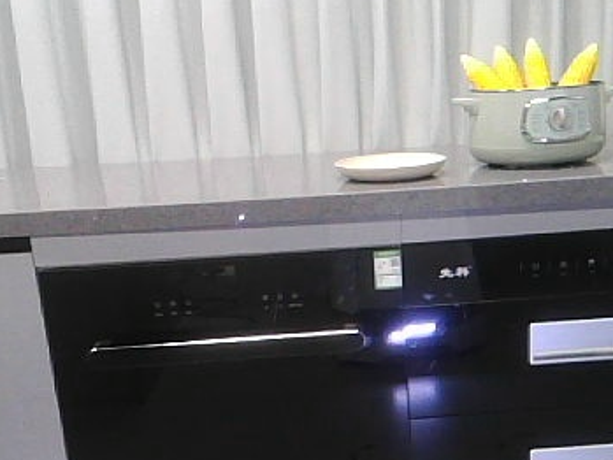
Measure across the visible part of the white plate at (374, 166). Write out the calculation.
Physical span ≈ 17.7 cm
Endpoints: (336, 166), (439, 166)
Span in pixels = 439 - 336 = 103 px
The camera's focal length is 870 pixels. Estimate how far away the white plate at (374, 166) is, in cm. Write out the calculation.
Depth = focal length × physical span / span in pixels = 870 × 17.7 / 103 = 149.5 cm
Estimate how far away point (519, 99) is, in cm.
145.8
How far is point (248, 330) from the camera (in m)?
1.439
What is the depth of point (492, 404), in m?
1.506
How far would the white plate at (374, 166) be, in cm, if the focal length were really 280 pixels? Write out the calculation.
Depth = focal length × physical span / span in pixels = 280 × 17.7 / 103 = 48.1 cm
